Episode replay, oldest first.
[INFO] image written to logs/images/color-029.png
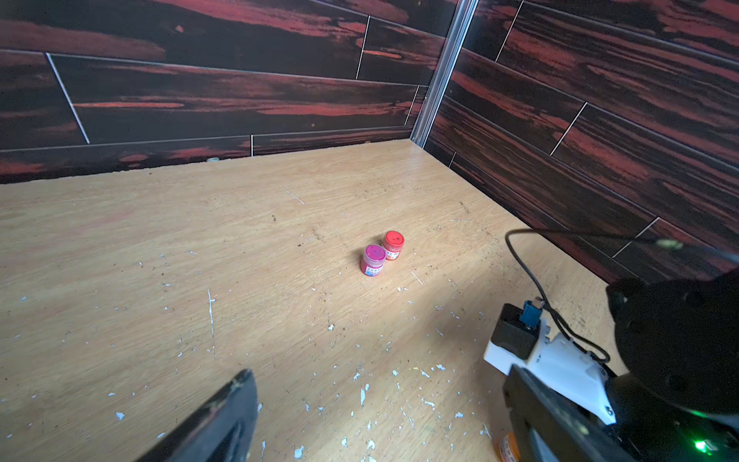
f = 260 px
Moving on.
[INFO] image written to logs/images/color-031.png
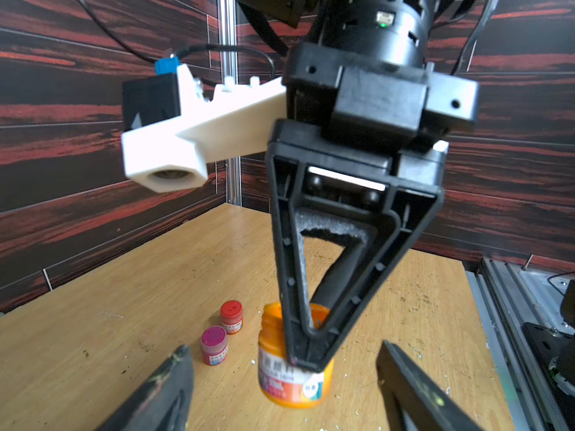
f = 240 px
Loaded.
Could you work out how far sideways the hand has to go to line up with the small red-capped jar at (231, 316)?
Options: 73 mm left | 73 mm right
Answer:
73 mm left
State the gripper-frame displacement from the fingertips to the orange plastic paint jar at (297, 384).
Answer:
6 mm right; 12 mm down; 4 mm back
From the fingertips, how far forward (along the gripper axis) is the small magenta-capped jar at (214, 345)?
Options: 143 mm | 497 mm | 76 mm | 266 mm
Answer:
143 mm
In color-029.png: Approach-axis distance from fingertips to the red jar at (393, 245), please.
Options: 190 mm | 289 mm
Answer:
289 mm
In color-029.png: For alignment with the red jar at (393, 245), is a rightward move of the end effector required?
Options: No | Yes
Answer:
Yes
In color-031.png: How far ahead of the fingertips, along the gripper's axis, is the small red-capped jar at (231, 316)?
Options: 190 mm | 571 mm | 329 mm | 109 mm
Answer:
190 mm
